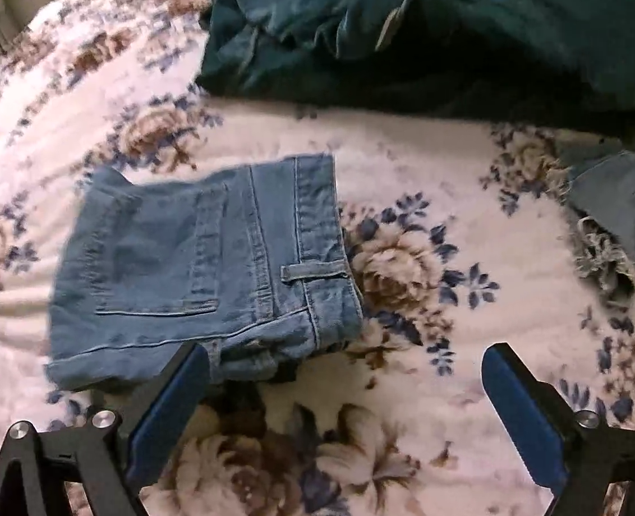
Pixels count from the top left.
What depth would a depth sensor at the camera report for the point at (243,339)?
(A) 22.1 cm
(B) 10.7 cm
(A)
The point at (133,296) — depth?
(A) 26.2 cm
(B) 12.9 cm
(A)
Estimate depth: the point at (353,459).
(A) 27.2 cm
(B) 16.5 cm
(A)
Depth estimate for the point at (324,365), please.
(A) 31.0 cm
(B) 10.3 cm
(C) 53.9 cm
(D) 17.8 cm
(A)
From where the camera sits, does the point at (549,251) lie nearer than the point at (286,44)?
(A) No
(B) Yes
(B)
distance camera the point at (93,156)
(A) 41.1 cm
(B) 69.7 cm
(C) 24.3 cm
(A)
